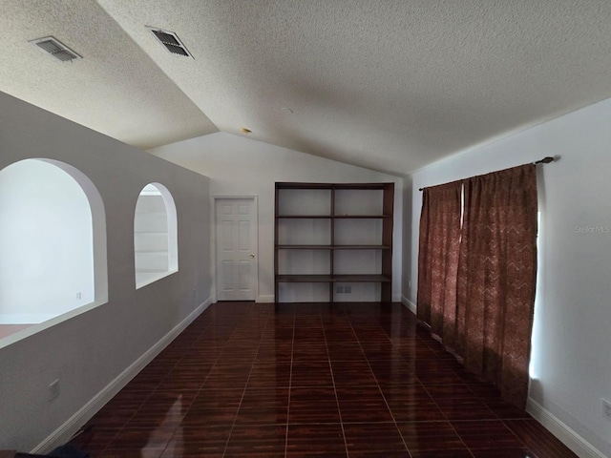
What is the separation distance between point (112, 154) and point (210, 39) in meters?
1.26

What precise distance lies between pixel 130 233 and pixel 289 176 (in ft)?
8.91

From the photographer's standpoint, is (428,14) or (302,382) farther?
(302,382)

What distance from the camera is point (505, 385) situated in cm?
203

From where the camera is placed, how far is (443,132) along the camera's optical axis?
2.30 meters

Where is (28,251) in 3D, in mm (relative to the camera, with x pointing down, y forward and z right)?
(283, 3143, -3503)

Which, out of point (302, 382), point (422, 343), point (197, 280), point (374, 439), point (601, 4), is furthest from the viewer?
point (197, 280)

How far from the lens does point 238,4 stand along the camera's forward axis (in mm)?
1315

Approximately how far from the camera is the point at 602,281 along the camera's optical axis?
4.83 ft

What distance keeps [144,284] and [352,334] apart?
8.33ft

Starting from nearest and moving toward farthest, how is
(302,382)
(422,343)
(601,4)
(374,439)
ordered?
1. (601,4)
2. (374,439)
3. (302,382)
4. (422,343)

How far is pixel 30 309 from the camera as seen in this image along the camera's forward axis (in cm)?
319

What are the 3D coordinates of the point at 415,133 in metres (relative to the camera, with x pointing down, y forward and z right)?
(-0.94, 2.43, 1.08)

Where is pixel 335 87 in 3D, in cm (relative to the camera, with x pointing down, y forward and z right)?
(-106, 186, 22)

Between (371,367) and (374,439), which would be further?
(371,367)

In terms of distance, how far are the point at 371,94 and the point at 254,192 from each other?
2977mm

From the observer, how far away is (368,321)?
3736mm

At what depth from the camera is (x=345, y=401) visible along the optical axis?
2.07 m

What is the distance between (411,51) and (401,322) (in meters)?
3.44

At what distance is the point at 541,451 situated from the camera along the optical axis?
1.63 metres

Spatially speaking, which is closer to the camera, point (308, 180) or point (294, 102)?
point (294, 102)

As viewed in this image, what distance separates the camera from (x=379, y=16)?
1.15m

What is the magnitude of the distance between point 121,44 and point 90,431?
290cm
